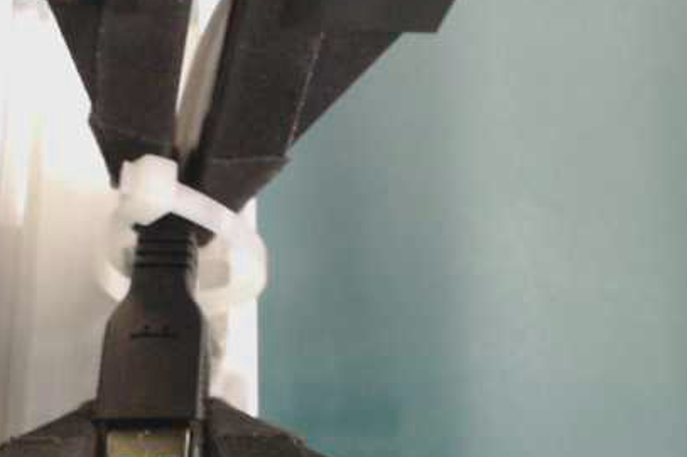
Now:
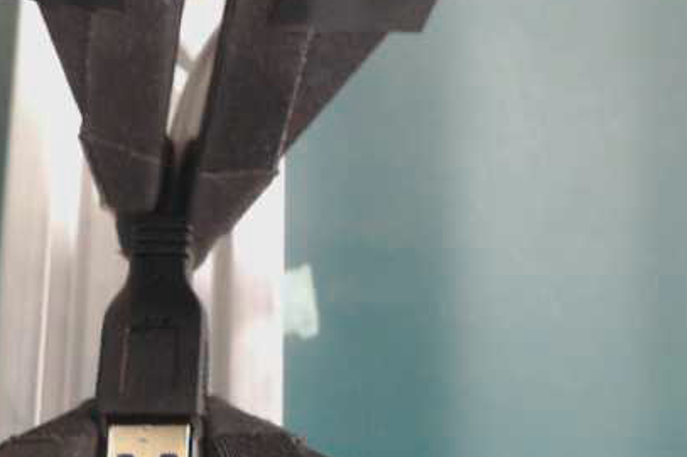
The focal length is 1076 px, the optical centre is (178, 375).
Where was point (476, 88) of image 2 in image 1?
[475, 269]
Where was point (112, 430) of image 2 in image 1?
moved
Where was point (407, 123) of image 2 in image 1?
[395, 313]
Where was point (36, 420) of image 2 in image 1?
out of view
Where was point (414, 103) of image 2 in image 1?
[402, 289]
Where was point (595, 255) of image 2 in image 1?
out of view
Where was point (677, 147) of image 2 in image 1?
out of view
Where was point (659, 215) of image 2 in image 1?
out of view
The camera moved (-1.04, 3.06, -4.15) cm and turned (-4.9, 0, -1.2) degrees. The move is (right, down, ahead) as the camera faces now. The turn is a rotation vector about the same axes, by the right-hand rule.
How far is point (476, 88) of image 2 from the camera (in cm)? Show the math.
In image 1: (475, 269)
Lens distortion: small
With the camera's turn undone = (475, 269) rotated by (4.9, 0, 1.2) degrees = (482, 181)
Parallax in y = 181 - 88 = 93 px
Pixels from centre = 181 - 375 = -194 px
Depth = (focal length * move down - pixels from centre * move ahead) / parallax = (1076 * 3.06 - (-194) * (-4.15)) / 93 = (3292.56 - 805.1) / 93 = 2487.46 / 93 = 26.7 cm
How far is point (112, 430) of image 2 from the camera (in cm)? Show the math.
In image 1: it moved, so can't triangulate
Depth: about 15.5 cm
